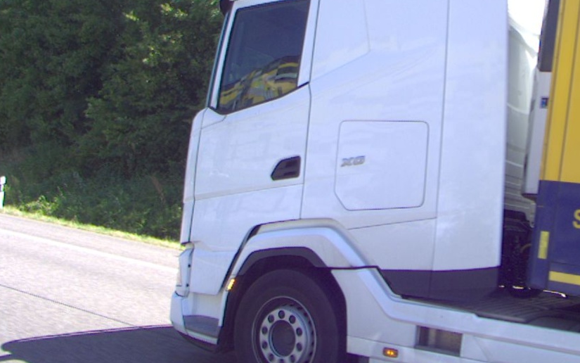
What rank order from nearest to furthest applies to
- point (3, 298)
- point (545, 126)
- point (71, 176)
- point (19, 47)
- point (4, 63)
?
1. point (545, 126)
2. point (3, 298)
3. point (71, 176)
4. point (19, 47)
5. point (4, 63)

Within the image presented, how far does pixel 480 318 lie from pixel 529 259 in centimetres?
47

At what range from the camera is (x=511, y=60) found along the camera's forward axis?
4.16m

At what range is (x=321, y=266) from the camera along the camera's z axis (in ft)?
16.2

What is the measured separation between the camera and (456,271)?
14.0 ft

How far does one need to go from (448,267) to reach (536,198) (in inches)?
27.7

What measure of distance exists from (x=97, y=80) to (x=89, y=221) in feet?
33.8

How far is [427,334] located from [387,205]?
0.89 m

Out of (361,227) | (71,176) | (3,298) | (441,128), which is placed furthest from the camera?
(71,176)

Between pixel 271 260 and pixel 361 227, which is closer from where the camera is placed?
pixel 361 227

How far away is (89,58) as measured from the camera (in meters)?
28.9

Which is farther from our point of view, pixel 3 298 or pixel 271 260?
pixel 3 298

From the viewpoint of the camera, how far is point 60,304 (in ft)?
27.6

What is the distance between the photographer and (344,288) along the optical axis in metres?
4.72

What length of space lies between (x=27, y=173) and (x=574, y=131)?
1062 inches

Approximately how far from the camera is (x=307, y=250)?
199 inches

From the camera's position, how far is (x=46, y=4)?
31.8m

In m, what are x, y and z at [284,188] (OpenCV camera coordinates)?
(-0.02, 0.05, 5.26)

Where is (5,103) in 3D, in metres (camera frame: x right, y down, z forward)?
(-11.93, -3.16, 31.88)

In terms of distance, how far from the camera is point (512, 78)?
416cm

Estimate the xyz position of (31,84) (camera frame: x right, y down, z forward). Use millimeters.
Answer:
(-10564, -3855, 30981)

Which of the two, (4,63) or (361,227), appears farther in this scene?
(4,63)

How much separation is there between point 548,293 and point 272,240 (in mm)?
2199
